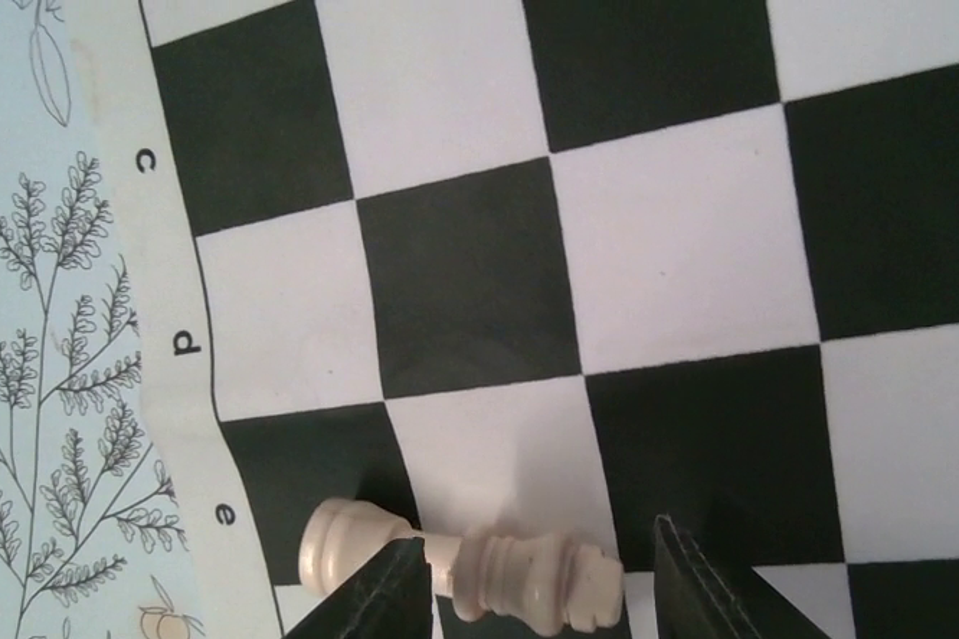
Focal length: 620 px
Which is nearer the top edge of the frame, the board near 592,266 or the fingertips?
The board near 592,266.
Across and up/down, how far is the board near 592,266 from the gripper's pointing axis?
6 mm to the right, then 40 mm up.
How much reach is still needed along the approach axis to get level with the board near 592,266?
29 mm.
